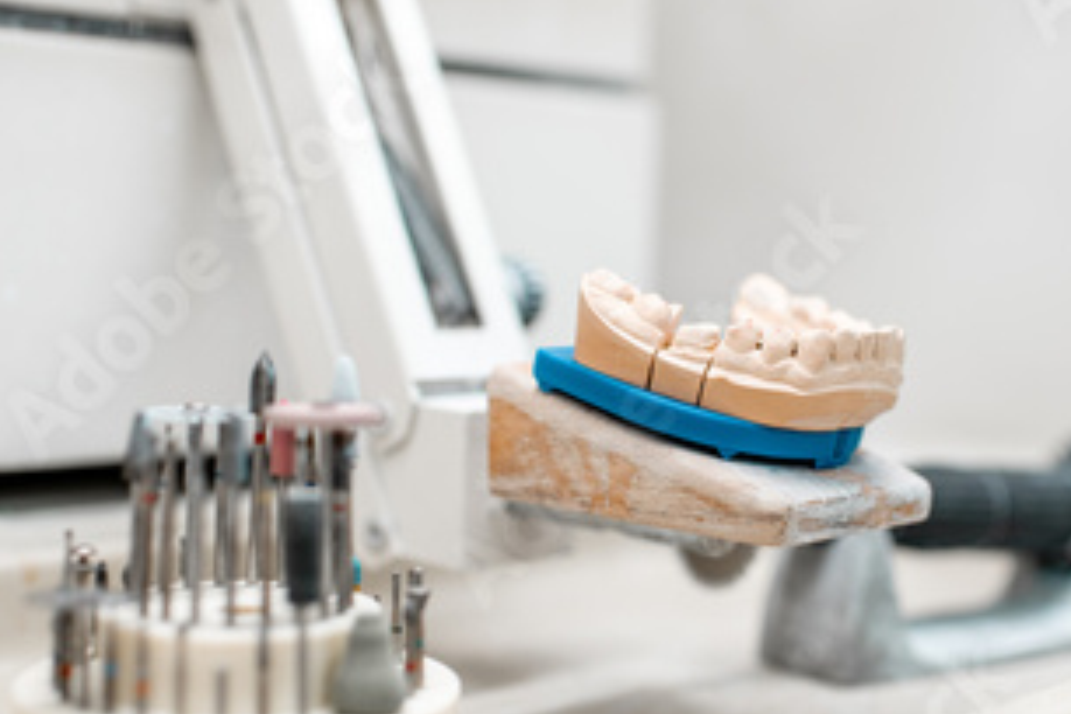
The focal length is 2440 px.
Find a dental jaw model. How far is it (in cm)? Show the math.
Position in the image: (743, 358)
Opposite edges: (579, 327), (901, 379)
Apparent size = √((901 - 579)² + (379 - 327)²) = 326 px
True size ≈ 5.8 cm
Depth = focal length × true size / apparent size = 2440 × 5.8 / 326 = 43.4 cm
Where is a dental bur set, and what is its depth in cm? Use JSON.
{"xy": [239, 656], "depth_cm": 36.9}
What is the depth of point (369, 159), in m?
0.504
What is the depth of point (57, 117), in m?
0.531
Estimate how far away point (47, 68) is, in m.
0.527
